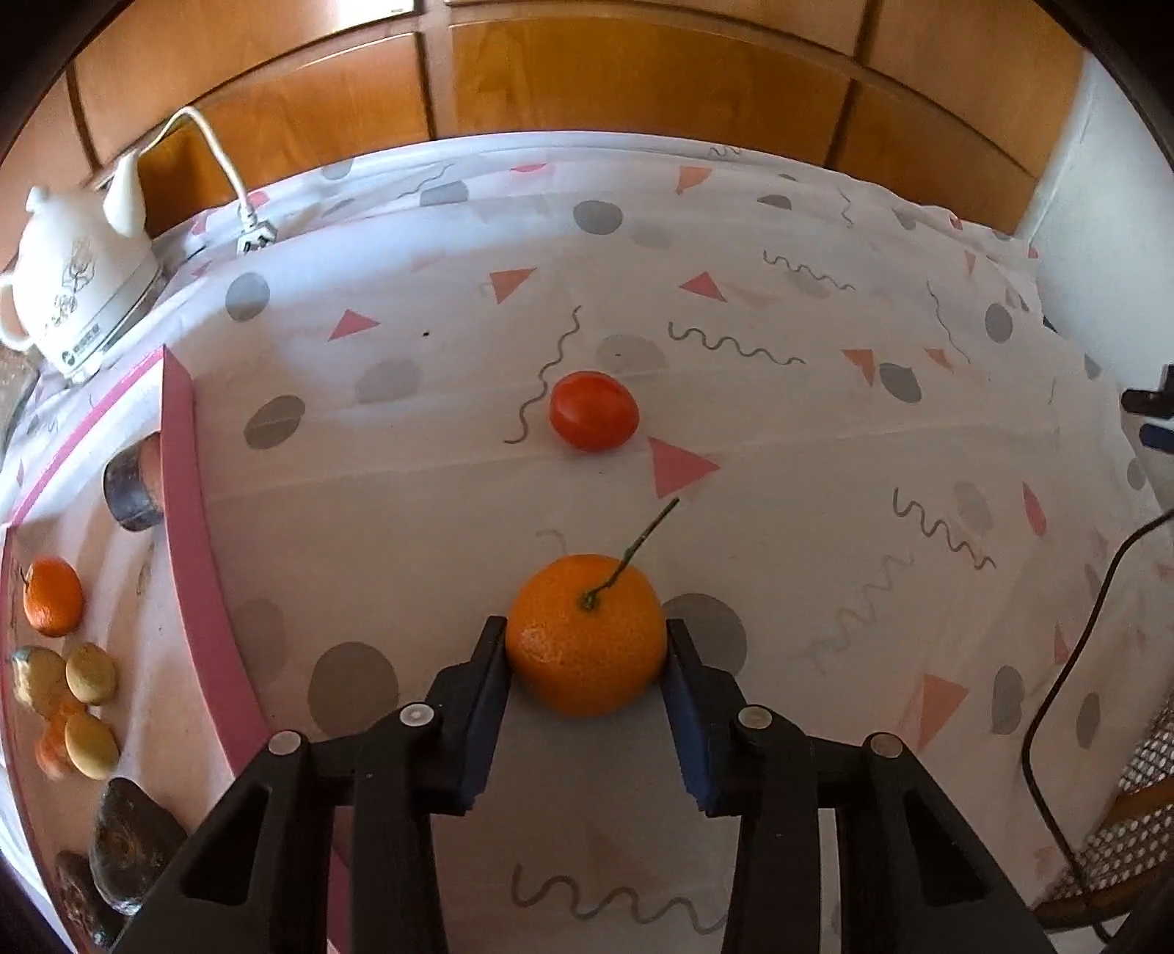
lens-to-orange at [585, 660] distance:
4 inches.
